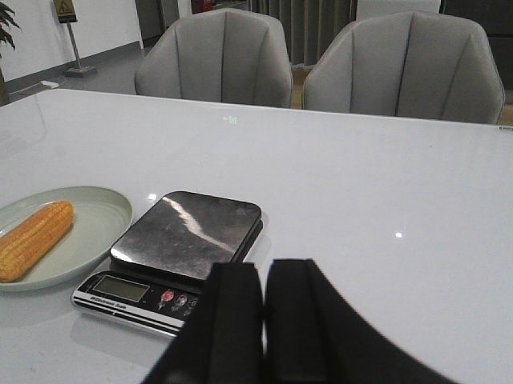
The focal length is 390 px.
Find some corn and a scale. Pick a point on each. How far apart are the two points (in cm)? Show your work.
Corn: pixel (34, 238), depth ~ 45.1 cm
Scale: pixel (180, 239), depth ~ 43.8 cm
Difference across the image ~ 16.8 cm
Depth difference = 45.1 - 43.8 = 1.3 cm
Total distance = sqrt(difference across the image**2 + depth difference**2) = sqrt(16.8**2 + 1.3**2) = 16.9 cm
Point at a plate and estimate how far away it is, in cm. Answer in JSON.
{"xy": [99, 227], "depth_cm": 51.7}
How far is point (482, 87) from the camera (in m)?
0.910
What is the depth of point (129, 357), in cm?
35.7
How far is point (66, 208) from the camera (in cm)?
50.4
